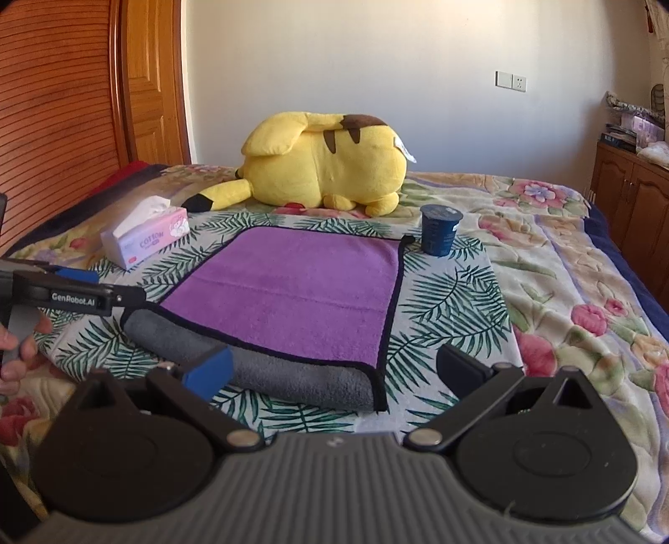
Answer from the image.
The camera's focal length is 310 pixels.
How far into the scene is the surface at (272,399), counting from the camera? (in inches)
=> ~10.0 inches.
Find the distance between the surface at (487,37) and the camera. (in inches)
=> ~42.7 inches.
How far from the camera would you say the surface at (304,282) is? (in inches)
=> ~15.8 inches.
